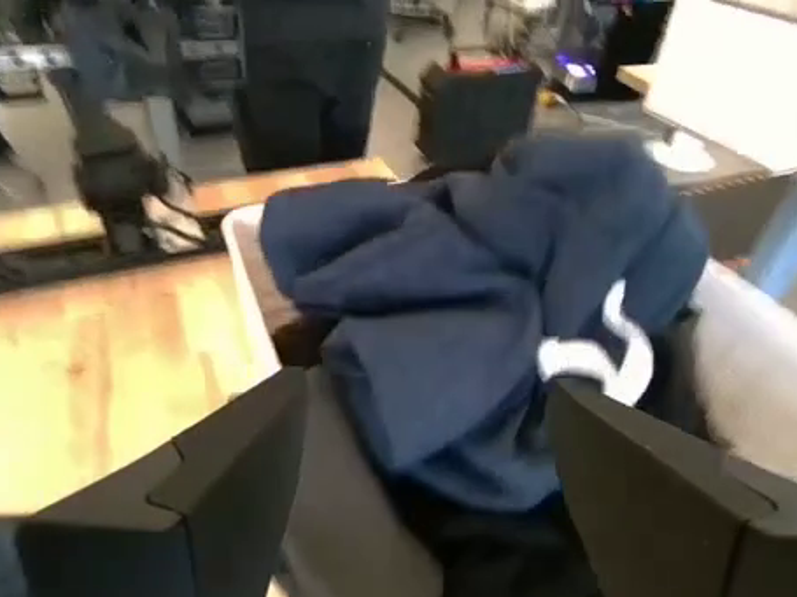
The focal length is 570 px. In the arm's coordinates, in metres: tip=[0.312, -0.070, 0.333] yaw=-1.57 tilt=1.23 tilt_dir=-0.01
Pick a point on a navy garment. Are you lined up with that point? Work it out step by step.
Navy garment: pixel (494, 300)
Where the gripper would land if it went straight down: below the image
Error right in the image ≈ 0.048 m
Error up in the image ≈ 0.139 m
Image right, in the arm's axes = (cos(yaw), sin(yaw)) = (cos(-1.57), sin(-1.57)) = (0.001, -1.000)
Image up, in the arm's axes = (-sin(yaw), cos(yaw)) = (1.000, 0.001)
Move = error right * image right + error up * image up = 0.048 * (0.001, -1.000) + 0.139 * (1.000, 0.001) = (0.139, -0.048) m
Target = tip + move = (0.312, -0.070) + (0.139, -0.048) = (0.451, -0.118) m
Length of the move = sqrt(0.139^2 + (-0.048)^2) = 0.147 m
Lined up (within 0.02 m)? 0.147 >= 0.02, so no
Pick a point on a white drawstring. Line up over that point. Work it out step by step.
White drawstring: pixel (582, 358)
Where the gripper would land if it went straight down: below the image
Error right in the image ≈ 0.085 m
Error up in the image ≈ 0.112 m
Image right, in the arm's axes = (cos(yaw), sin(yaw)) = (cos(-1.57), sin(-1.57)) = (0.001, -1.000)
Image up, in the arm's axes = (-sin(yaw), cos(yaw)) = (1.000, 0.001)
Move = error right * image right + error up * image up = 0.085 * (0.001, -1.000) + 0.112 * (1.000, 0.001) = (0.112, -0.085) m
Target = tip + move = (0.312, -0.070) + (0.112, -0.085) = (0.424, -0.155) m
Length of the move = sqrt(0.112^2 + (-0.085)^2) = 0.141 m
Lined up to begin with (within 0.02 m)? 0.141 >= 0.02, so no
